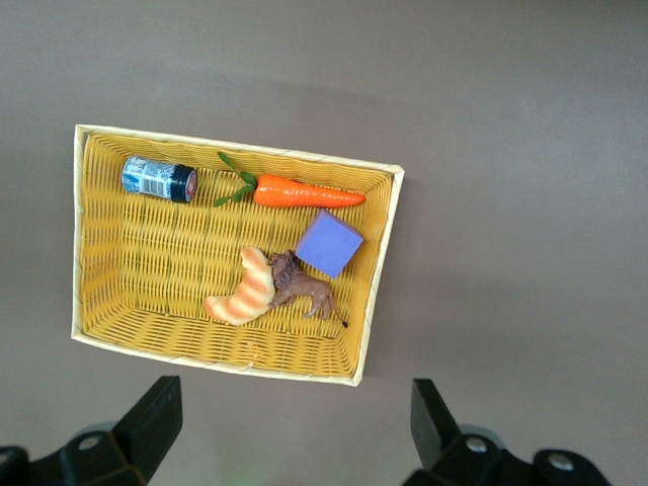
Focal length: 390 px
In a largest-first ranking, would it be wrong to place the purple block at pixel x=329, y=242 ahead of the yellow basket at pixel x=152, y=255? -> yes
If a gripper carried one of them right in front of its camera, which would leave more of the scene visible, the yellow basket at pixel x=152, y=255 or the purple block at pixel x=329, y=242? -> the purple block
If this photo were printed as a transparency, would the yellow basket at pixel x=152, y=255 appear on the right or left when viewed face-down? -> right
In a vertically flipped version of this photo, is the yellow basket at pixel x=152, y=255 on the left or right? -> left
